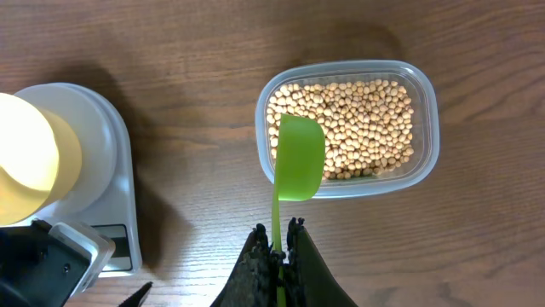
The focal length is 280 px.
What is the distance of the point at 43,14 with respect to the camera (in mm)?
329

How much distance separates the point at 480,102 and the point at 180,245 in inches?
15.16

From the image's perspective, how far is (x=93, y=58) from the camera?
1.074ft

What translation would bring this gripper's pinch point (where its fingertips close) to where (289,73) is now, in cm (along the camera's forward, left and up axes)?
(15.5, -1.8, 10.5)

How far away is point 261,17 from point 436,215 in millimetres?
306

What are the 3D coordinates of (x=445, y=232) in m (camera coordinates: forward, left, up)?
(0.316, -0.203, -0.093)

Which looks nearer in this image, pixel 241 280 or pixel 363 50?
pixel 241 280

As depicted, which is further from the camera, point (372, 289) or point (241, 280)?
point (372, 289)

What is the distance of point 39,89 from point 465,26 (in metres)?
0.477

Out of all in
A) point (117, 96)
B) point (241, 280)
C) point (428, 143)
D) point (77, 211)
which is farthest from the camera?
point (117, 96)

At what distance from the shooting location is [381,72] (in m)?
0.251

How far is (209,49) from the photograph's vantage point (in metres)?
0.323

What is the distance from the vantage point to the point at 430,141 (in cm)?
24.3

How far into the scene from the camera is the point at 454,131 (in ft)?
1.035

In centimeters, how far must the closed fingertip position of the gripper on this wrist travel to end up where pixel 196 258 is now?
26.2

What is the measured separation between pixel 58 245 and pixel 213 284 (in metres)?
0.177

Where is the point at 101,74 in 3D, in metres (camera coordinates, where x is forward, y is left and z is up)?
(0.327, 0.201, 0.092)

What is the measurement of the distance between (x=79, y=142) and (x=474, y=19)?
45.6cm

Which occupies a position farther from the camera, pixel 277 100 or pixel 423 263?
pixel 423 263

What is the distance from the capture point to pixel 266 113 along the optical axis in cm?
25.2

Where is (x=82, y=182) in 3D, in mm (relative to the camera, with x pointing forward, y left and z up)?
(287, 197, -32)

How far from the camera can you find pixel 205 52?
0.323 meters

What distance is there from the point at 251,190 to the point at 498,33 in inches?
13.22

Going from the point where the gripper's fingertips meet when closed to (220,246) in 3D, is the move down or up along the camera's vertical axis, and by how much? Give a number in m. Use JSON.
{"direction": "down", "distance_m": 0.076}

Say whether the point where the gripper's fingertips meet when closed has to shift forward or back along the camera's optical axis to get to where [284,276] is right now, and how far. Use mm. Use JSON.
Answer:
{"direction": "back", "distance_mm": 27}

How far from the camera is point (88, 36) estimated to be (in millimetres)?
328

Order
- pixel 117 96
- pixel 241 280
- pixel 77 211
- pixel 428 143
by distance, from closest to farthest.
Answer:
1. pixel 241 280
2. pixel 428 143
3. pixel 77 211
4. pixel 117 96
